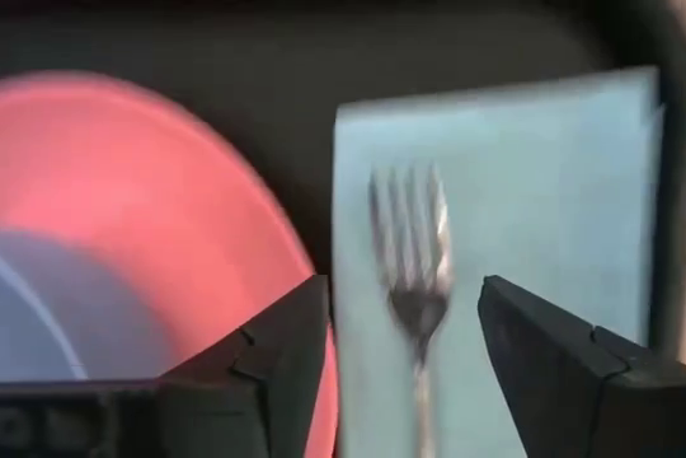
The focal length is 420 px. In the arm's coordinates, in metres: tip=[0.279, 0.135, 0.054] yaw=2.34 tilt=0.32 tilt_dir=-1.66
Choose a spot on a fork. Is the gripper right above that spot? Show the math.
Fork: pixel (413, 286)
Going straight down, the gripper lands at: (431, 257)
Error right in the picture ≈ -0.006 m
Error up in the picture ≈ -0.012 m
Picture right, in the arm's axes = (cos(yaw), sin(yaw)) = (cos(2.34), sin(2.34)) = (-0.696, 0.718)
Picture up, in the arm's axes = (-sin(yaw), cos(yaw)) = (-0.718, -0.696)
Move = error right × picture right + error up × picture up = -0.006 × (-0.696, 0.718) + (-0.012) × (-0.718, -0.696) = (0.013, 0.004) m
New position = tip + move = (0.279, 0.135) + (0.013, 0.004) = (0.292, 0.139) m
Distance to move = √(0.013² + 0.004²) = 0.014 m
Lined up (within 0.02 m)? 0.014 < 0.02, so yes
